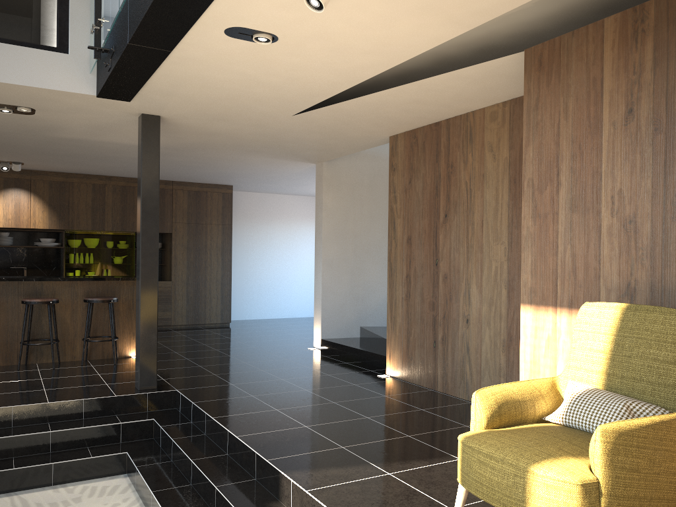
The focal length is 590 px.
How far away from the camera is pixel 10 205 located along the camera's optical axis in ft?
30.8

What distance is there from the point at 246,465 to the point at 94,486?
152 cm

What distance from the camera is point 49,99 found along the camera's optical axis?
205 inches

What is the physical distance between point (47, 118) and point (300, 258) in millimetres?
7453

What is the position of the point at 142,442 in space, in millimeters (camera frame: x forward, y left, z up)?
(5233, 1750, -1619)

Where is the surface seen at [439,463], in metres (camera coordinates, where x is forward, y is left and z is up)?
(3.77, -0.65, -1.30)

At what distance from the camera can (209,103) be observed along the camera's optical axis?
528cm

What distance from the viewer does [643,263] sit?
10.2ft

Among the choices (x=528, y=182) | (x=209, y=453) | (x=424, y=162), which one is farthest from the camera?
(x=424, y=162)

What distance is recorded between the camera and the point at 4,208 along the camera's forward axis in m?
9.36

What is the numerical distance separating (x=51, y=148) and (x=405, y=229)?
15.6 feet

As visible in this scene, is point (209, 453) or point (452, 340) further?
point (452, 340)

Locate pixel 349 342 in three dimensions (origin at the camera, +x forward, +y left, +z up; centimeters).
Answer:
(811, -16, -112)

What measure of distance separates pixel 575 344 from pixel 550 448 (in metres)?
0.84

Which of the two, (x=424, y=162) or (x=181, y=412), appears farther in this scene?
(x=424, y=162)

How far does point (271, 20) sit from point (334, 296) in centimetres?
543

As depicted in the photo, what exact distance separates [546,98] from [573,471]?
7.71 feet

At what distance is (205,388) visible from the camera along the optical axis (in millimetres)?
5819

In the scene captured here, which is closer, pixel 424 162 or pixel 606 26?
pixel 606 26

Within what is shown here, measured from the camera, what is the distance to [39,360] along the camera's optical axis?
706 centimetres

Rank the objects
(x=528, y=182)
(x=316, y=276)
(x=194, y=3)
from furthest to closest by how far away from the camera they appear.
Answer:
(x=316, y=276), (x=528, y=182), (x=194, y=3)

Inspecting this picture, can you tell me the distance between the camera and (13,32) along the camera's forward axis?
77.1 feet

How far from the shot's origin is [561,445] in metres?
2.51
